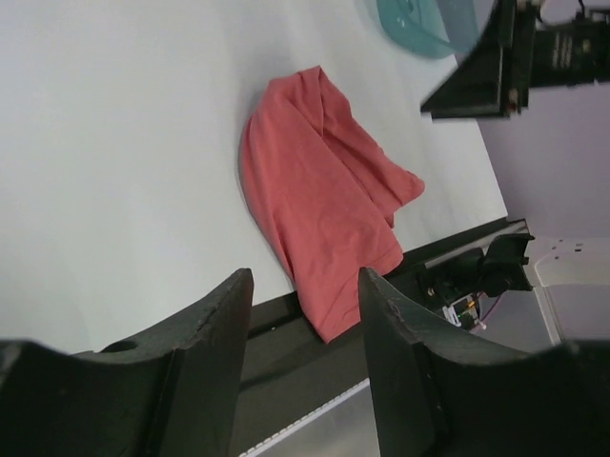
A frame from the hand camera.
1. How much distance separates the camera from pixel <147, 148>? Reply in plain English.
The z-distance from the camera to pixel <147, 148> is 0.442 metres.
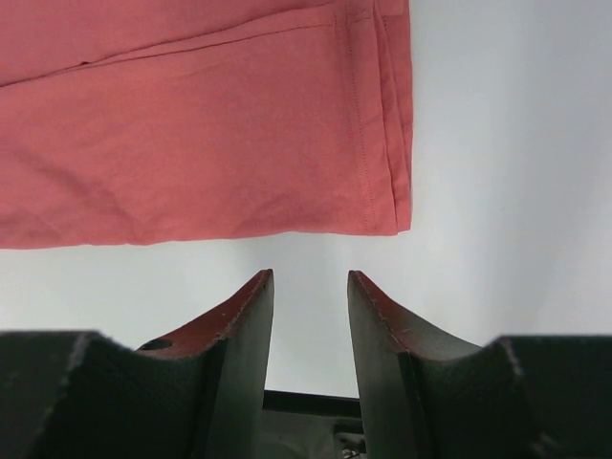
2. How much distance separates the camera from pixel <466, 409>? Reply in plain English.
The z-distance from the camera to pixel <466, 409> is 0.045 metres.
